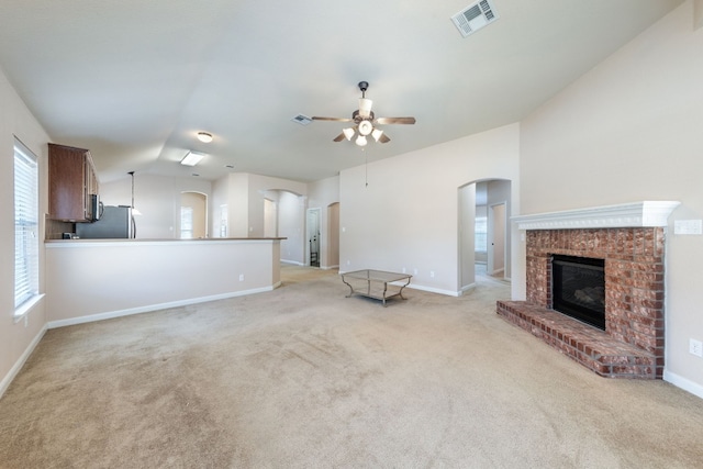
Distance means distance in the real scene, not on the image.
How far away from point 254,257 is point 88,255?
7.62 ft

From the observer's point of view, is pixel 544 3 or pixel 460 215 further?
pixel 460 215

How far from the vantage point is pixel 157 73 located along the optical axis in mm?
2492

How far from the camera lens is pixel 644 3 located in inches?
82.0

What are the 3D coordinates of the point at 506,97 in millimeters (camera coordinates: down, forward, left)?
(-1742, 3412, -1972)

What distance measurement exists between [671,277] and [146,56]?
183 inches

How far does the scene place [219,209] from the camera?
8781mm

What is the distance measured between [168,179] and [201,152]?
363cm

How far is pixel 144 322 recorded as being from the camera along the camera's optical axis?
3.58m

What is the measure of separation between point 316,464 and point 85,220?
14.1 ft

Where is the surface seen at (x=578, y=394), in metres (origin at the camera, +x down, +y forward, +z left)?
(1.18, 1.99, -1.68)

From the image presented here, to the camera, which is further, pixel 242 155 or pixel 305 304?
pixel 242 155

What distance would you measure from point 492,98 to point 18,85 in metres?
4.77

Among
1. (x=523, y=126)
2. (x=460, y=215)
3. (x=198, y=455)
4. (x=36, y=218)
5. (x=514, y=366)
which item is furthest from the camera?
(x=460, y=215)

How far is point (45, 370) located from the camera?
2.33 m

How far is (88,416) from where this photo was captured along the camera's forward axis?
1747 mm

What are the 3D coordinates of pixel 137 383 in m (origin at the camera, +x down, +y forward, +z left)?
(1.19, 2.14, 1.70)

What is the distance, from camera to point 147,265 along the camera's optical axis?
408cm

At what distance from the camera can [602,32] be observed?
7.72ft

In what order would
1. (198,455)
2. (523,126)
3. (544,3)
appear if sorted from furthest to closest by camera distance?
(523,126)
(544,3)
(198,455)

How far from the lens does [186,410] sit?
182 centimetres

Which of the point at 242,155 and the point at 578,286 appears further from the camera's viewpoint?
the point at 242,155

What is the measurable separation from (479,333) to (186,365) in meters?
3.11
